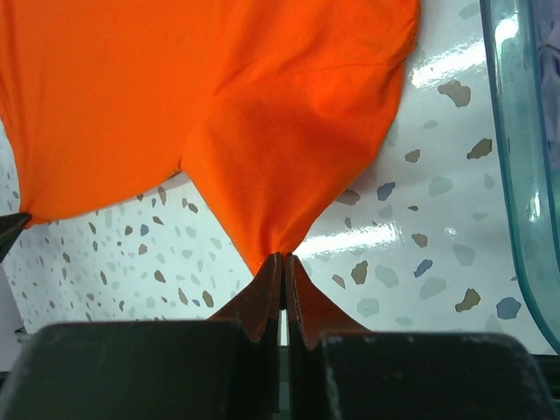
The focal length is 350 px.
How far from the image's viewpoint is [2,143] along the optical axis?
546mm

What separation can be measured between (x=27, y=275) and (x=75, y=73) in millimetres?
436

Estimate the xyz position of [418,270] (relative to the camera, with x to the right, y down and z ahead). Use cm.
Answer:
(8.9, 3.7, 23.2)

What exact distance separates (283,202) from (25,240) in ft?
2.01

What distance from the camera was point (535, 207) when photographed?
18.0 cm

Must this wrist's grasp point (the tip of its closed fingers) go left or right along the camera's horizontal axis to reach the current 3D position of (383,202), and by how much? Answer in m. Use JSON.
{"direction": "right", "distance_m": 0.067}

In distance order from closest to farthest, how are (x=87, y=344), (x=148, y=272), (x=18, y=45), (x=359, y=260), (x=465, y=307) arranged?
(x=87, y=344)
(x=465, y=307)
(x=359, y=260)
(x=148, y=272)
(x=18, y=45)

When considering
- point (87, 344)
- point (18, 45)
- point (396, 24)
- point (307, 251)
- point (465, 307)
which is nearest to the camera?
point (87, 344)

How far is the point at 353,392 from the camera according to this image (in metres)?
0.03

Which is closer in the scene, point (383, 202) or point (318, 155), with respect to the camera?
point (318, 155)

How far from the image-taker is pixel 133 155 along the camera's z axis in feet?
1.19

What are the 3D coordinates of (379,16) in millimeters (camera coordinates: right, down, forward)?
(54, -118, 201)

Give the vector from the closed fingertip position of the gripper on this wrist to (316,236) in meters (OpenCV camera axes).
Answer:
(0.024, -0.001, 0.121)

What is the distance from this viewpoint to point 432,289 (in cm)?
23.0

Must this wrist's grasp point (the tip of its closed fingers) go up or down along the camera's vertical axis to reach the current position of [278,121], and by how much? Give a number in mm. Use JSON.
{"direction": "up", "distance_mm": 79}

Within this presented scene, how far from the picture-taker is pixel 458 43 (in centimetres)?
18.9

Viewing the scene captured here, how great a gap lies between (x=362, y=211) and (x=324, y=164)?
0.196 feet

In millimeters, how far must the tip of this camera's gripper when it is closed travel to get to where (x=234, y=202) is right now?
56

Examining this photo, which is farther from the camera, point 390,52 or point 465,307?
point 465,307

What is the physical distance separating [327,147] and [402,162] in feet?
0.17

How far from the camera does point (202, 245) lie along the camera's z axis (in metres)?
0.34

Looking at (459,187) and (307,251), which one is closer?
(459,187)

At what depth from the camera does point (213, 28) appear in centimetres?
26.9

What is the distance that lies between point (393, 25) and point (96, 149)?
348 mm

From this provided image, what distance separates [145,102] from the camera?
0.33 metres

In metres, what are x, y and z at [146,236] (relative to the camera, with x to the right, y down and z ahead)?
(-0.161, 0.024, 0.393)
